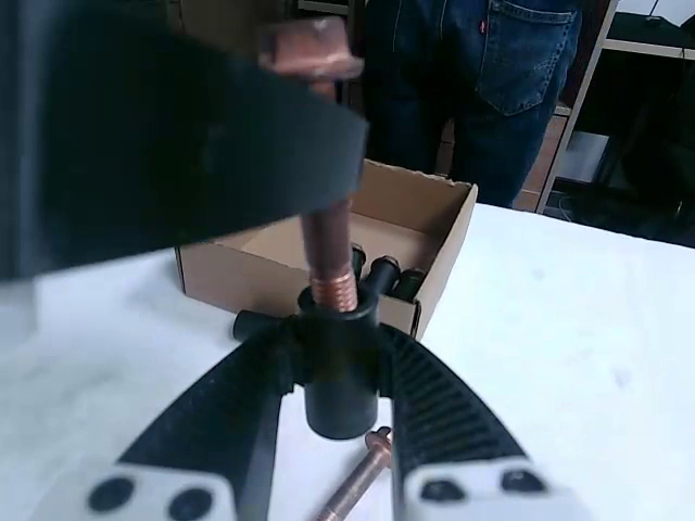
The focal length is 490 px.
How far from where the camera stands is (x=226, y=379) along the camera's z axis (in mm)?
107

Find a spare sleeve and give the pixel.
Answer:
(255,323)

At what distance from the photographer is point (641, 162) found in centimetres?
167.5

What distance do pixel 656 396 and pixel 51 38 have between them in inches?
12.62

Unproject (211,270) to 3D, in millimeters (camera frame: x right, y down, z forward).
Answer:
(-86, 6, 292)

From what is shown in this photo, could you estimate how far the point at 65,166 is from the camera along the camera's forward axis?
4.8cm

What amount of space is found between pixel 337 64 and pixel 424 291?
0.605 feet

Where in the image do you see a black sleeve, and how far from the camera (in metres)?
(342, 407), 0.130 metres

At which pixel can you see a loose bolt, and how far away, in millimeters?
(353, 490), 212 millimeters

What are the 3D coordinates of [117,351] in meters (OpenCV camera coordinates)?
(-0.132, 0.050, 0.272)

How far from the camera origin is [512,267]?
0.370m

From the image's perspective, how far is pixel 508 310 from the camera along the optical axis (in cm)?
32.9

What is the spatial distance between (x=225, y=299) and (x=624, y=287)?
28.3 cm

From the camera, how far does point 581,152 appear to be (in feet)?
6.192

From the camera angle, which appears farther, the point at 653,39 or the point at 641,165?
the point at 641,165

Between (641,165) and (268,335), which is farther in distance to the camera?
(641,165)

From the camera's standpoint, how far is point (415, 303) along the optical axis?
0.858 ft

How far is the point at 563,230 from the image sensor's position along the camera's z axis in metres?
0.420

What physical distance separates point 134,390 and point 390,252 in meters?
0.199

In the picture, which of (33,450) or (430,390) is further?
(33,450)
